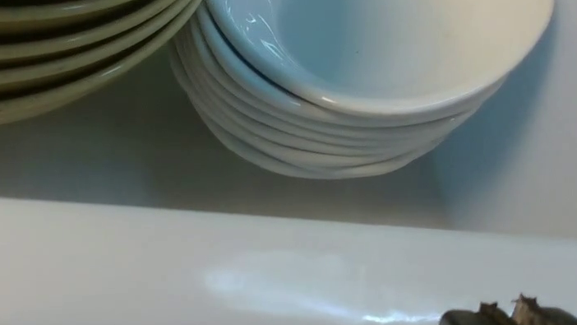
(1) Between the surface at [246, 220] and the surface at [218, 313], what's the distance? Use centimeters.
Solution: 2 centimeters
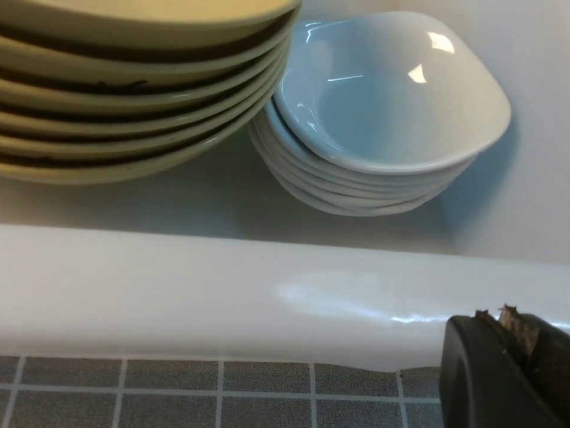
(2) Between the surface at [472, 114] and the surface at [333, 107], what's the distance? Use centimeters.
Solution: 8 centimeters
